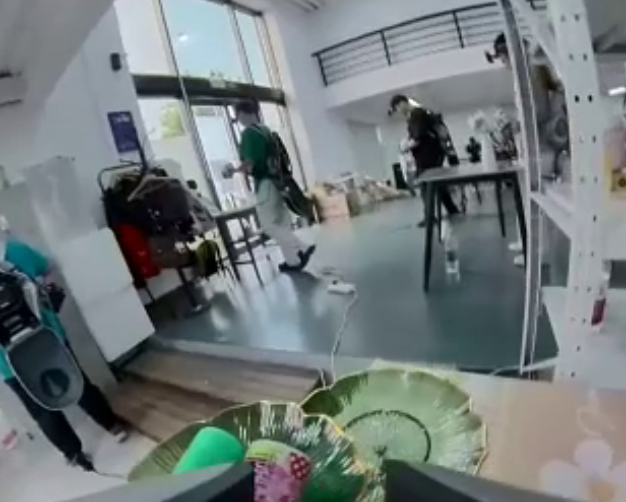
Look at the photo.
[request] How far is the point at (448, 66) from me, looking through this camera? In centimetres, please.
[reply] From the lens, the point at (448, 66) is about 571 centimeters away.
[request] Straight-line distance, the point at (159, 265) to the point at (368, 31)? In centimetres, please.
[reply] Measured point to point, the point at (159, 265) and the point at (368, 31) are 657 centimeters apart.
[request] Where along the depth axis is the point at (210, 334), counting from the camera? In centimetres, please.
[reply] Seen from the camera, the point at (210, 334) lies at a depth of 224 centimeters.
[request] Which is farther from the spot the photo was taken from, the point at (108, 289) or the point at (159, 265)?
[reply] As for the point at (108, 289) and the point at (159, 265), the farther away is the point at (159, 265).
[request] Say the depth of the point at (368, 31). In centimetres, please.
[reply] By my estimate, the point at (368, 31) is 618 centimeters from the camera.
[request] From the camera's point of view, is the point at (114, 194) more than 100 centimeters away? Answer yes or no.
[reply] yes
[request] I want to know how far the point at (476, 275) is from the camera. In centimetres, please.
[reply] The range from the camera to the point at (476, 275) is 214 centimeters.
